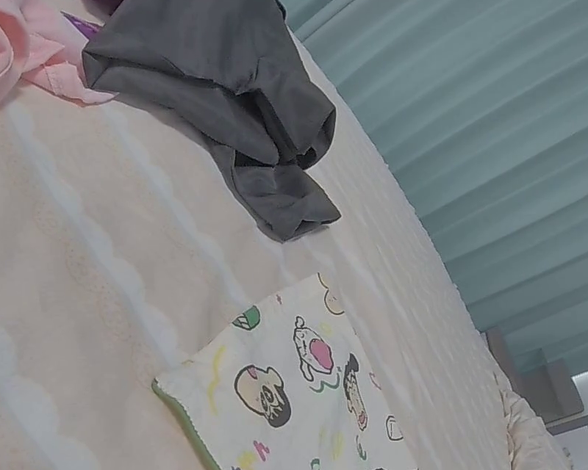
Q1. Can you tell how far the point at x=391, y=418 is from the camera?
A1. About 31.7 cm.

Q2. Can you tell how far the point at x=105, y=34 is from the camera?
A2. About 25.0 cm.

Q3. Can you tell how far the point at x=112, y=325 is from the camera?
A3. About 15.9 cm.

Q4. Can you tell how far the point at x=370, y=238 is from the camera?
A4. About 58.7 cm.

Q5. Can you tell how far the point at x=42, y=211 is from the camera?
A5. About 16.5 cm.

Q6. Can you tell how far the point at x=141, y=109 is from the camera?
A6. About 28.4 cm.

